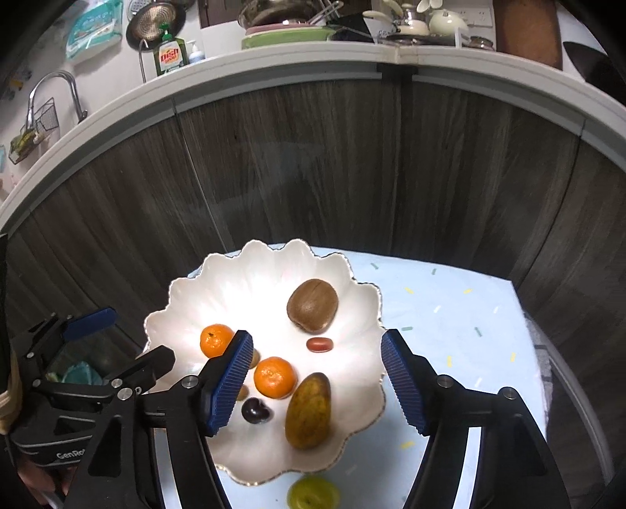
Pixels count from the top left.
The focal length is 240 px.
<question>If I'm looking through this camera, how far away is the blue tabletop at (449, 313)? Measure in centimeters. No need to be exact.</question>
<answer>Maybe 29 cm.</answer>
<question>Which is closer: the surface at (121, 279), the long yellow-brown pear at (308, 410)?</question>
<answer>That would be the long yellow-brown pear at (308, 410).</answer>
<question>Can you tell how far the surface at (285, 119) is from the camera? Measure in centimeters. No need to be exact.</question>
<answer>The camera is 37 cm from the surface at (285, 119).</answer>
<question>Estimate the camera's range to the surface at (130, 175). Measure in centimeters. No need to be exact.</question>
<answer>Somewhere near 31 cm.</answer>
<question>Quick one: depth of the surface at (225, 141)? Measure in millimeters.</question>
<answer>Its depth is about 352 mm.</answer>
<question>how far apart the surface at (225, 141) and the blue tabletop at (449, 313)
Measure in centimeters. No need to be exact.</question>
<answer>roughly 44 cm</answer>
